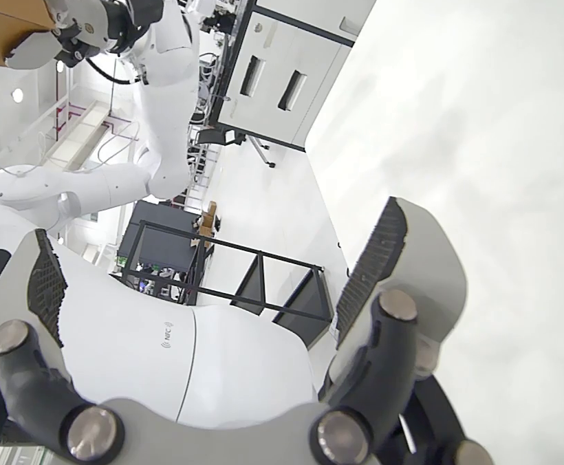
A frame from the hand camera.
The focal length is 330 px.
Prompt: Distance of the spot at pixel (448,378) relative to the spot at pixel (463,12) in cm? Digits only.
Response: 43.0

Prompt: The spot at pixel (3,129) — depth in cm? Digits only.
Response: 481.8

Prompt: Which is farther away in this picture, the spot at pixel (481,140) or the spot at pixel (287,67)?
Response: spot at pixel (287,67)

